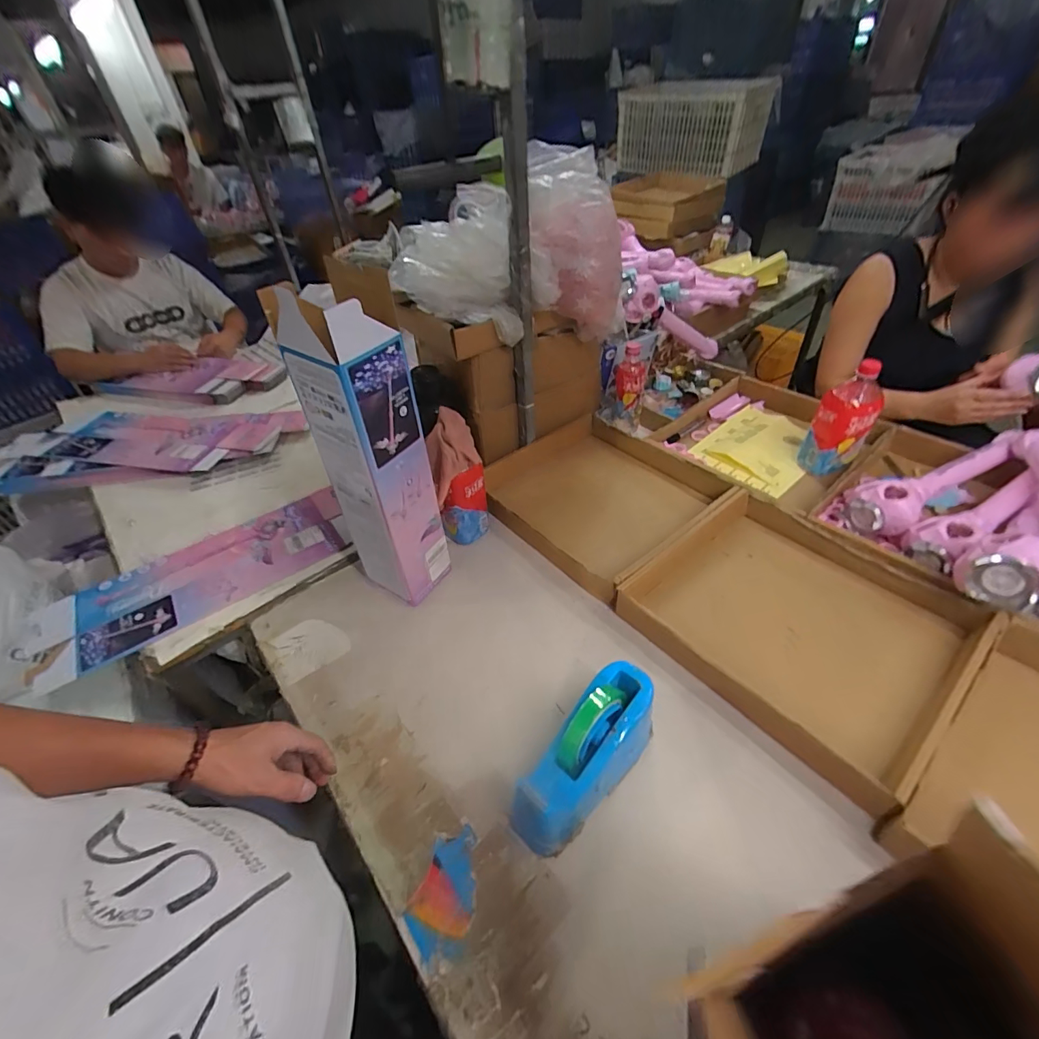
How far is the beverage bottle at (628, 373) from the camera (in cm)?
100.0
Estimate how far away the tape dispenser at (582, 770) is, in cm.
50.9
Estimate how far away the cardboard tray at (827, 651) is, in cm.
66.5
